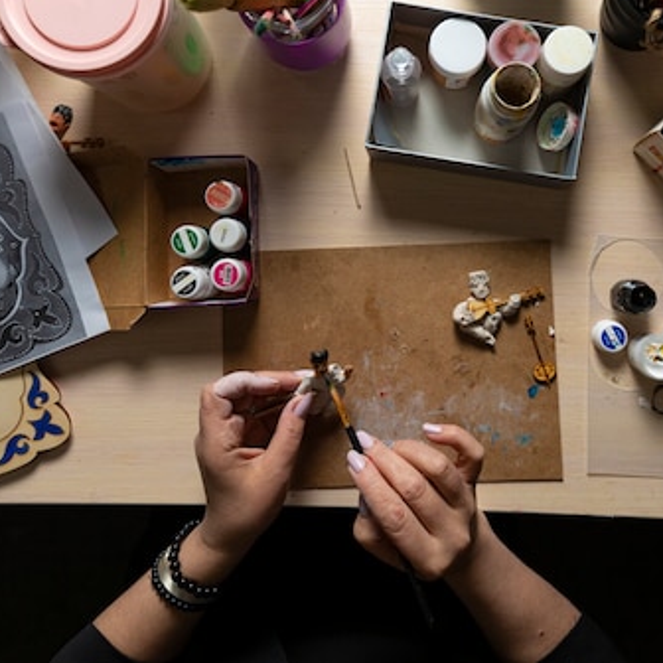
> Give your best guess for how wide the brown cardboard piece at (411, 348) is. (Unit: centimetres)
about 28.3 cm
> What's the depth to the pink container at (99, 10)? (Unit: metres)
about 0.586 m
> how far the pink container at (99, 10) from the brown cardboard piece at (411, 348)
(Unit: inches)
about 13.9 in
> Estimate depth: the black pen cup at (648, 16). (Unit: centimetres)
about 64.7 cm
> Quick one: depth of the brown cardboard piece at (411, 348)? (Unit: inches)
about 26.7 in
